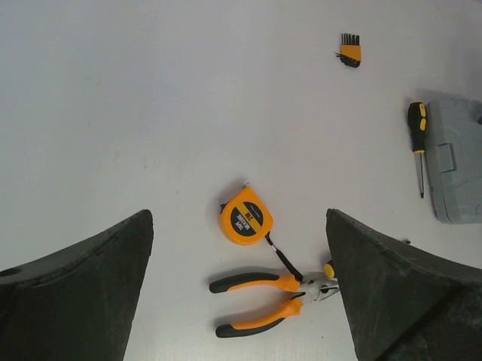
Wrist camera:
Is the orange-handled pliers less than 7.3 inches from the gripper's fingertips? Yes or no?
no
7 inches forward along the gripper axis — would that still leave it short of the tape measure at (245, 218)? Yes or no?
no
depth from camera for the black-and-orange screwdriver
Round it.
I'd estimate 18 inches.
Is the gripper more to the left than the black-and-orange screwdriver is? Yes or no?
yes
